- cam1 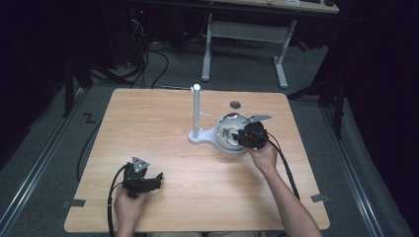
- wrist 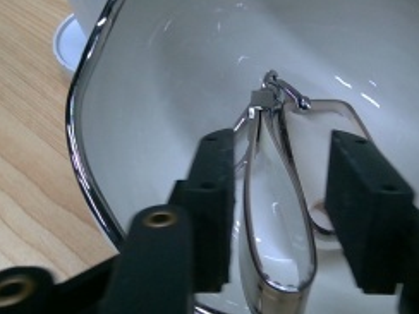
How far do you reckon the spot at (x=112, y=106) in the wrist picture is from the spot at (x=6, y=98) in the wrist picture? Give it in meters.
0.136 meters
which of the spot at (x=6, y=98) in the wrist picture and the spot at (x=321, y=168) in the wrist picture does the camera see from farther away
the spot at (x=6, y=98) in the wrist picture
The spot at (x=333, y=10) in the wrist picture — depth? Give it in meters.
0.132 meters
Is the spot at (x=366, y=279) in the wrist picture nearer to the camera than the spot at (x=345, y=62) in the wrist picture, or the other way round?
the spot at (x=366, y=279) in the wrist picture
